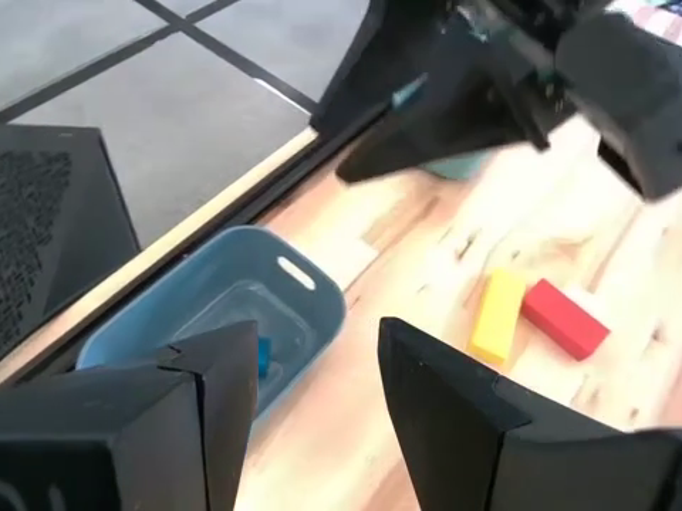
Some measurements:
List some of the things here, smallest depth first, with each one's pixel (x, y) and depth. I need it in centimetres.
- yellow block: [492, 338]; 33.6 cm
- blue plastic bin: [243, 273]; 35.0 cm
- red block: [544, 305]; 35.4 cm

